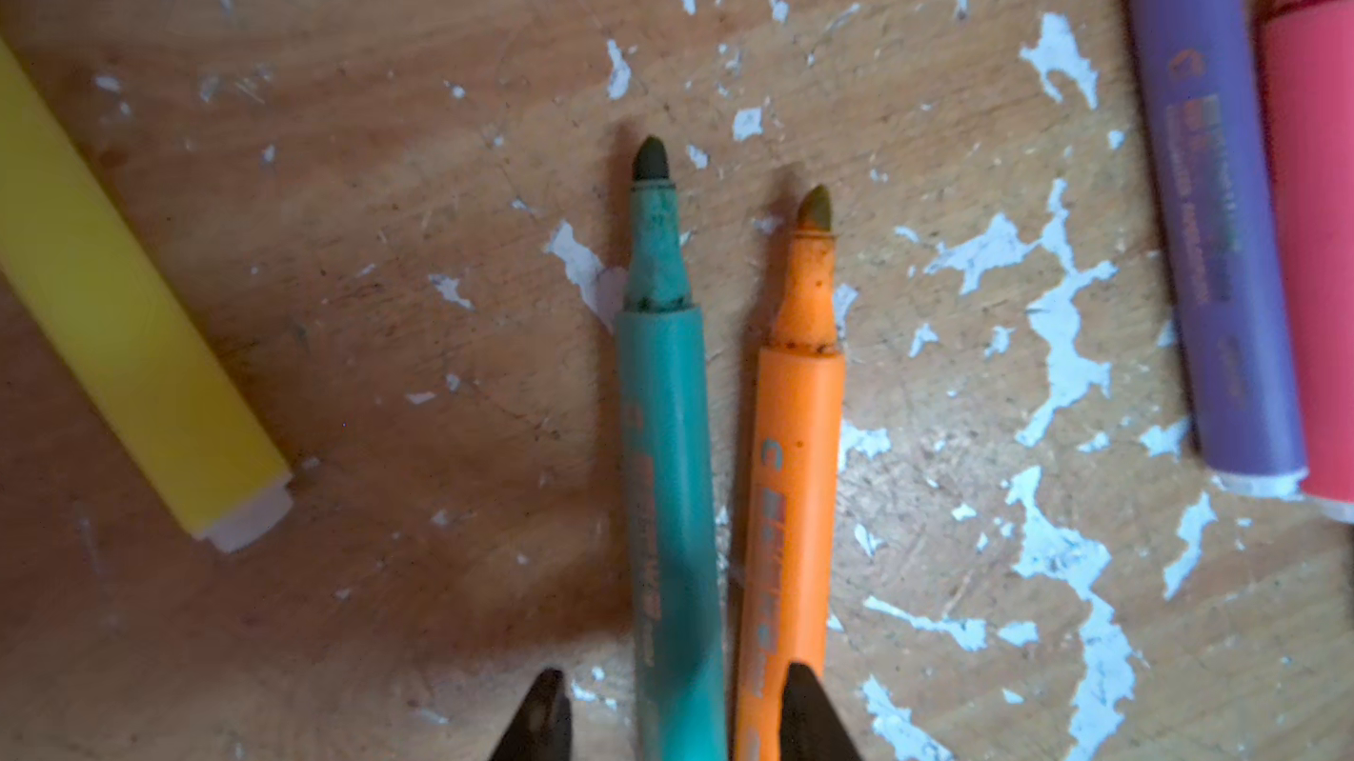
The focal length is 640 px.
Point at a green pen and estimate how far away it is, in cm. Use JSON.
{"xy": [656, 324], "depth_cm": 10.3}
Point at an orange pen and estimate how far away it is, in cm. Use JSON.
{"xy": [802, 355], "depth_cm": 10.8}
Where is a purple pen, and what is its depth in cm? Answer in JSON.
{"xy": [1190, 30], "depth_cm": 11.3}
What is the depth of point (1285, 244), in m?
0.130
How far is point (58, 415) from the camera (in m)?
0.102
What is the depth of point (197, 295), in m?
0.103
